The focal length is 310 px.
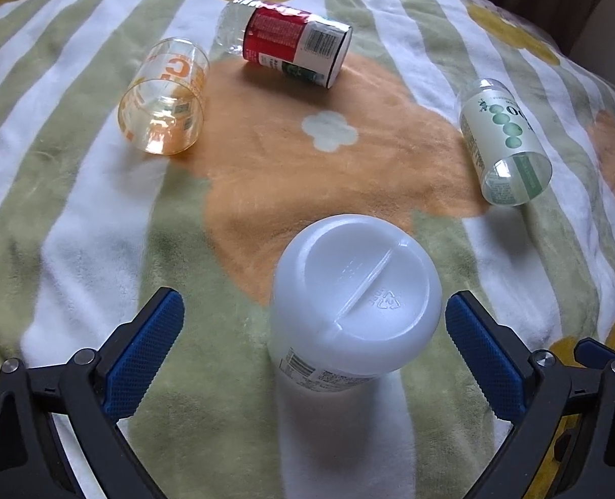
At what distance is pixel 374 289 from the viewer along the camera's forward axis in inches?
3.94

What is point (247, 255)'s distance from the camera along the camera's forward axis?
175 mm

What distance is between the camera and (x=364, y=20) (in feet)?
1.143

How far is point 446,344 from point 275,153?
0.170 metres

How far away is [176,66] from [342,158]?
0.135 meters

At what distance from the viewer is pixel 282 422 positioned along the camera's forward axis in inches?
5.35

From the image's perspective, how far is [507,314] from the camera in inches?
6.83

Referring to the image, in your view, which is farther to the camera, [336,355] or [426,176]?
[426,176]

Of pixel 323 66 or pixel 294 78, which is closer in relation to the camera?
pixel 323 66

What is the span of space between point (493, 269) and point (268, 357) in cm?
15.9

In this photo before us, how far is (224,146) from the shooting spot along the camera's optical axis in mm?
211

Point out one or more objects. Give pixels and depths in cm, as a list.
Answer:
- striped flower blanket (63, 218): 15.4 cm
- white plastic cup (357, 294): 9.8 cm

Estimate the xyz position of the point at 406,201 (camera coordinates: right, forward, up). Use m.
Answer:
(0.070, 0.210, 0.032)

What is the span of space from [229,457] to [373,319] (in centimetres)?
10.1

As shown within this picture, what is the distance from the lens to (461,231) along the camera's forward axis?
0.668 ft

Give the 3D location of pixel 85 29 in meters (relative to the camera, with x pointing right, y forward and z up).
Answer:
(-0.294, 0.250, 0.267)

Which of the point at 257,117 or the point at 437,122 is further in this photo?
the point at 437,122

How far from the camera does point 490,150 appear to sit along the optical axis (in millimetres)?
194
